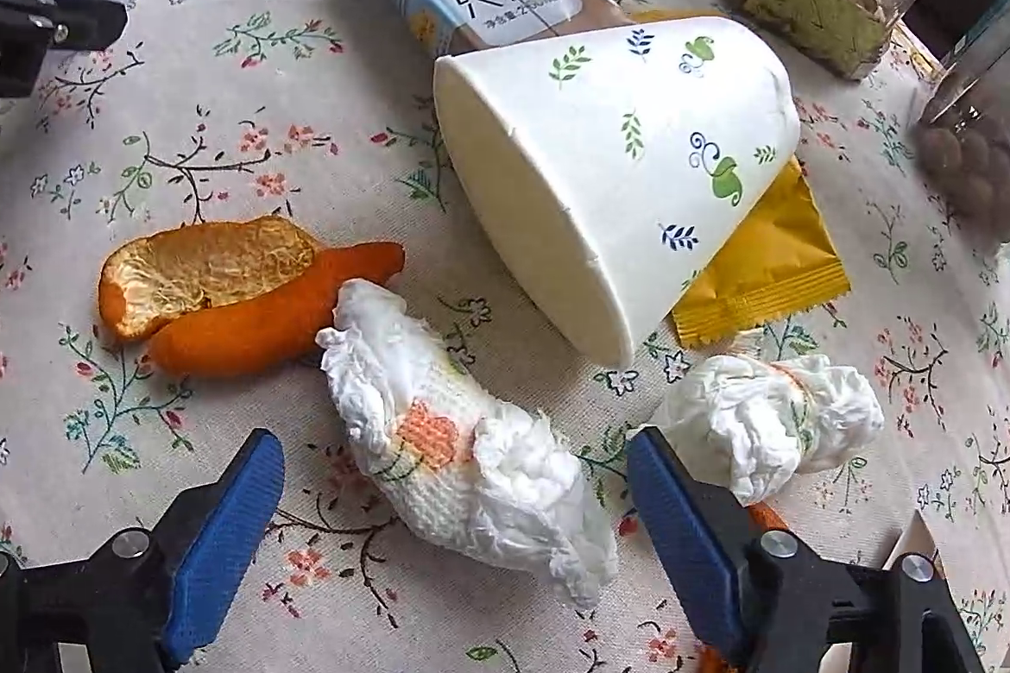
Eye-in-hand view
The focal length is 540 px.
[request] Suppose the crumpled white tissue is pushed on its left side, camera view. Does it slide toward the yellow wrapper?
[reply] yes
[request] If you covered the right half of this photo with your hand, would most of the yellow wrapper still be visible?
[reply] no
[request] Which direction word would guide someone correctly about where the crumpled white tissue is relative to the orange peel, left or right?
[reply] right
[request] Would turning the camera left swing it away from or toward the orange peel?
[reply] toward
